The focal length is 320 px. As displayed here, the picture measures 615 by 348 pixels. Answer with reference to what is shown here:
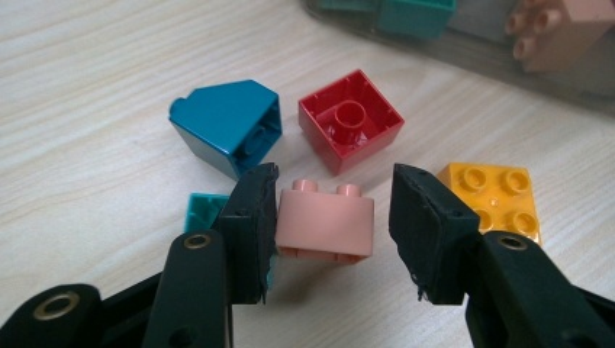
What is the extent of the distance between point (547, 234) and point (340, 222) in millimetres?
106

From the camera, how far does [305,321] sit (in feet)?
0.398

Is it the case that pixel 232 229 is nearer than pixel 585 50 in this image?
Yes

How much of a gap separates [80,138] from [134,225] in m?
0.054

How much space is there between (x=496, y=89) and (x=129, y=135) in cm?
18.4

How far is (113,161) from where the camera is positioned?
145 millimetres

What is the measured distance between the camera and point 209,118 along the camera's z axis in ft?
0.383

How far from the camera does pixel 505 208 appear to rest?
119 mm

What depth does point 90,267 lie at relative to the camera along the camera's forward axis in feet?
0.420

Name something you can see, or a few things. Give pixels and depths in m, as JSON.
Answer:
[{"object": "pink two-stud brick", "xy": [327, 221], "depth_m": 0.088}, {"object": "upturned red brick", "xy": [350, 121], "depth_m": 0.137}, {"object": "blue sloped brick", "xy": [225, 123], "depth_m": 0.116}, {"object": "orange brick", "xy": [493, 199], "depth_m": 0.120}]

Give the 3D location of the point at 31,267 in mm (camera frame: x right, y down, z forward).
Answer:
(-113, 38, 128)

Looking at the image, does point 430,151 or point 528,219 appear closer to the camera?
point 528,219

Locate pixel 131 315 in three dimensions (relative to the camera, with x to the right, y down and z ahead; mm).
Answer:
(-36, 29, 64)

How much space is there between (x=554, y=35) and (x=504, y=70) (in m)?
0.025

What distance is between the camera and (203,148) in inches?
4.82

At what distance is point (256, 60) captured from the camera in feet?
0.544

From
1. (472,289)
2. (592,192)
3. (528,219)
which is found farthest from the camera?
(592,192)

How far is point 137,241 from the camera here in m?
0.132
